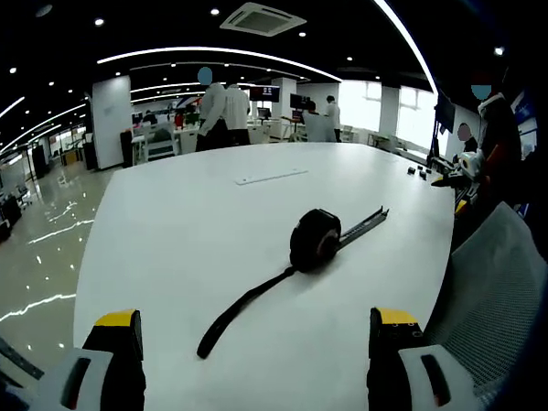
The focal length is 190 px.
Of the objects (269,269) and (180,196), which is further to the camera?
(180,196)

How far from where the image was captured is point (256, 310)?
21.6cm

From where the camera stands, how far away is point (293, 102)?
405.4 centimetres

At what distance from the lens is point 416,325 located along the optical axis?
6.6 cm

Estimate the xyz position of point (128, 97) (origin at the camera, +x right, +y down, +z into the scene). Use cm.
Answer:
(-385.7, -302.6, 354.2)

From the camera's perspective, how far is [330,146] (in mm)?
1389

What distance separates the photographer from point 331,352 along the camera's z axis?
0.164 meters

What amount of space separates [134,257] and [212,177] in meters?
0.412

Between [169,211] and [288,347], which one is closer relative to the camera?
[288,347]

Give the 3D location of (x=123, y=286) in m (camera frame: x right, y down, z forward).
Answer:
(-0.228, 0.121, 0.211)

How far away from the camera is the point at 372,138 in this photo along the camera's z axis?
190.34 inches

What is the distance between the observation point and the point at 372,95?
4767mm

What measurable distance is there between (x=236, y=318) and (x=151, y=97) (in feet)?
24.343

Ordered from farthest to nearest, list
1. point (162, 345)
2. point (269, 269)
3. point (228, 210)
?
point (228, 210), point (269, 269), point (162, 345)

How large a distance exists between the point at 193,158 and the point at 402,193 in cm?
93.5

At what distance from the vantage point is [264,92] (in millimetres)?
3497

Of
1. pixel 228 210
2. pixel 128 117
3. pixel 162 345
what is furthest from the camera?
pixel 128 117

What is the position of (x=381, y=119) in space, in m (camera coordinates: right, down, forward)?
(3.221, -2.619, 4.790)

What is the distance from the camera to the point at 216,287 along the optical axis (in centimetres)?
24.2

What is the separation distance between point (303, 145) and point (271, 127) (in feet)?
15.383

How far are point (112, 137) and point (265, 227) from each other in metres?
5.534

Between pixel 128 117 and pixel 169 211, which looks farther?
pixel 128 117

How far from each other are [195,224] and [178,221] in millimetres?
45
